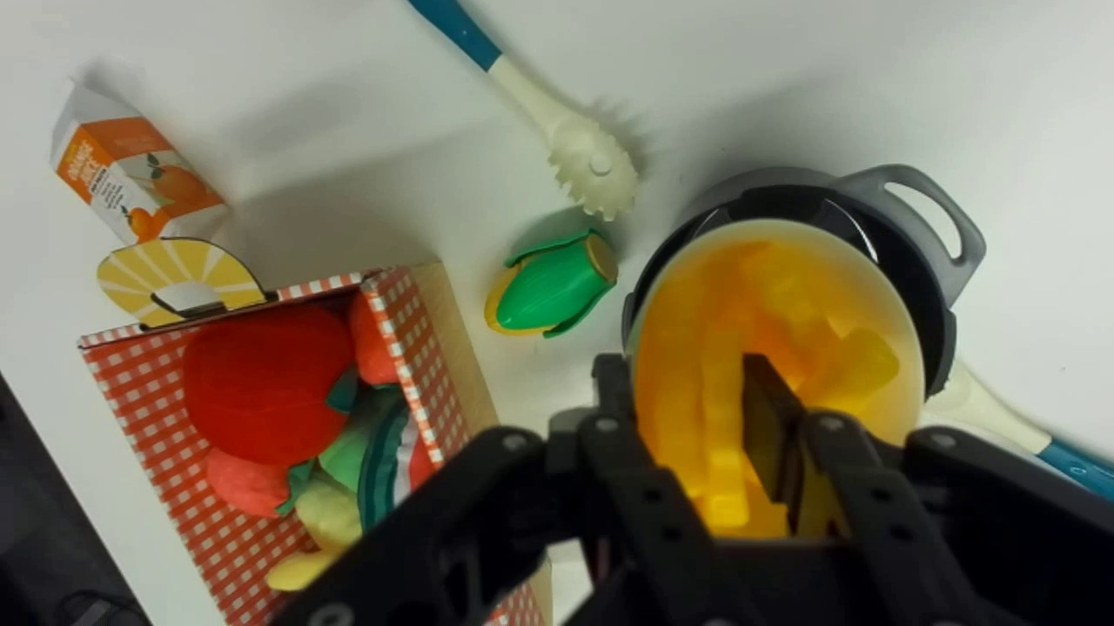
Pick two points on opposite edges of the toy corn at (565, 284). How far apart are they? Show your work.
Real size ≈ 7.4 cm
Edge pixels: (484, 313), (617, 267)
Size in the image = sqrt((617 - 484)^2 + (313 - 267)^2) = 141 px
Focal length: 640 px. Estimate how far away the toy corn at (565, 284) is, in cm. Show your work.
Depth = focal length * real size / size in the image = 640 * 7.4 / 141 = 33.6 cm
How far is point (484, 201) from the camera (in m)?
0.346
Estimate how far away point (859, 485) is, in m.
0.099
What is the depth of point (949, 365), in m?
0.227
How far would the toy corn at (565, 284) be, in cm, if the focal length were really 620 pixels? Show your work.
Depth = focal length * real size / size in the image = 620 * 7.4 / 141 = 32.5 cm
